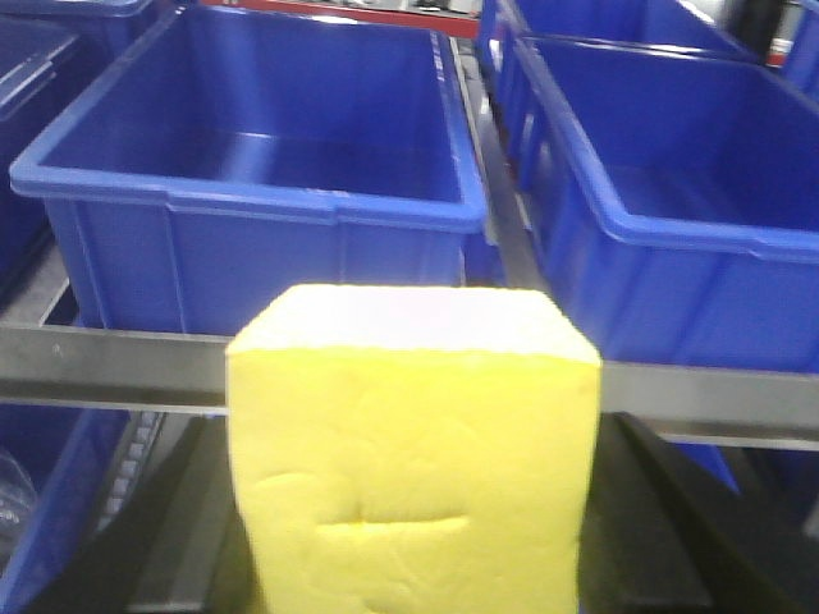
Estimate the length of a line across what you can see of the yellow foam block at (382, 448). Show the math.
Actual size ≈ 4.9 cm
Edge pixels: (228, 448), (594, 448)
Size in pixels = 594 - 228 = 366 px
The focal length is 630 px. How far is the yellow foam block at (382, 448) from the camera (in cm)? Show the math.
Depth = focal length × actual size / size in pixels = 630 × 4.9 / 366 = 8.4 cm
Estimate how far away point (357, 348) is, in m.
0.079
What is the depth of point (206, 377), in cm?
61.4
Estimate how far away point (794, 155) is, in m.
0.731
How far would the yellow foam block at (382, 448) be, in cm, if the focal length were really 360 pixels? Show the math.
Depth = focal length × actual size / size in pixels = 360 × 4.9 / 366 = 4.8 cm
